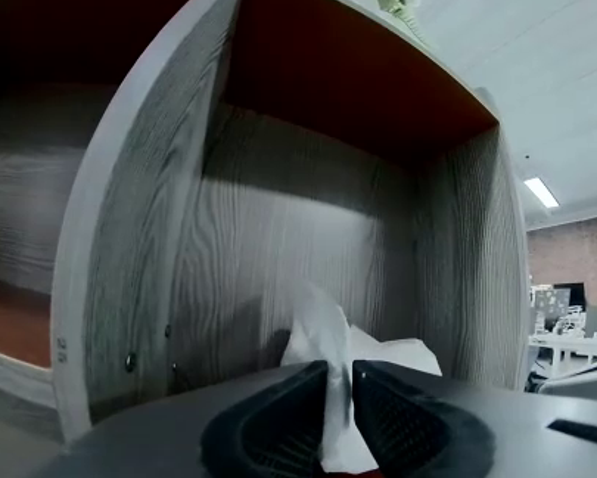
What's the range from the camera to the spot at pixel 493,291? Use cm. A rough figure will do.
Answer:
Close to 15 cm.
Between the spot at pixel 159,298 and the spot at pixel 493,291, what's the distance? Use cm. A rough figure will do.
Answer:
Roughly 25 cm in a straight line.
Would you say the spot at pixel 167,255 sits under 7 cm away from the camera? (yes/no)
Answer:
No.
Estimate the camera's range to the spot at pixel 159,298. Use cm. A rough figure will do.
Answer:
I'd estimate 12 cm.
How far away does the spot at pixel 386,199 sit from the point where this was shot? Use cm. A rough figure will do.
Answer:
It's roughly 24 cm from the lens.
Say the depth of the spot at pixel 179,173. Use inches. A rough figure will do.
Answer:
The camera is 5 in from the spot at pixel 179,173.
